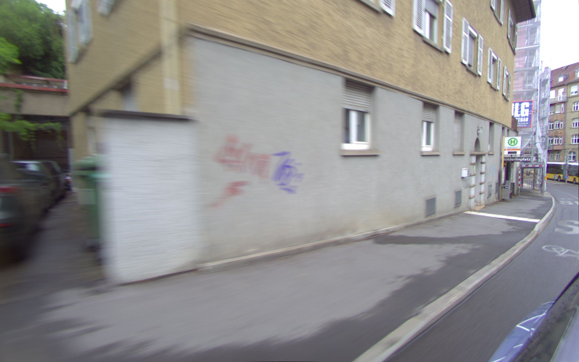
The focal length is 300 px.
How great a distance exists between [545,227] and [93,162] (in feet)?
39.6

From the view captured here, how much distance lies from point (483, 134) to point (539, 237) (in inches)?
257

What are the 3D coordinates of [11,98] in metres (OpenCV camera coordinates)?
(-15.60, -4.30, 17.00)

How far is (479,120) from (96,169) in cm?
1384

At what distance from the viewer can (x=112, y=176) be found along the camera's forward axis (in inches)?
130

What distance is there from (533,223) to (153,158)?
10841mm

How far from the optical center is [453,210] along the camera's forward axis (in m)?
10.3

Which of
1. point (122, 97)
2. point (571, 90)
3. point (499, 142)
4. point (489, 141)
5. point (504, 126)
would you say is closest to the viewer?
point (122, 97)

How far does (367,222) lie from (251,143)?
3470 millimetres

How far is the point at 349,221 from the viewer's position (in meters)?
6.11

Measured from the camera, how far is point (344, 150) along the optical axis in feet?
19.1

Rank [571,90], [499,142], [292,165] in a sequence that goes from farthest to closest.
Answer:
[571,90] > [499,142] > [292,165]

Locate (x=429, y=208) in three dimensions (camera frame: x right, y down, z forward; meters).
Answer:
(4.26, 0.89, 8.89)

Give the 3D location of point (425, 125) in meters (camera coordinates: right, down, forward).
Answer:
(4.23, -1.51, 9.05)

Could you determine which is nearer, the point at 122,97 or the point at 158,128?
the point at 158,128

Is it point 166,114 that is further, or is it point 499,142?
point 499,142

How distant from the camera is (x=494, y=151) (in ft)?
47.8

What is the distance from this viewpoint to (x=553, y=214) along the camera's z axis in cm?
1197

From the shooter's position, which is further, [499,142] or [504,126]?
[504,126]

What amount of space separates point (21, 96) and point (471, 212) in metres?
23.5

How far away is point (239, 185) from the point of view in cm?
431

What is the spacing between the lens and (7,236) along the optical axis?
12.3 feet

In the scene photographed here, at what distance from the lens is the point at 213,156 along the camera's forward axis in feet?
13.2
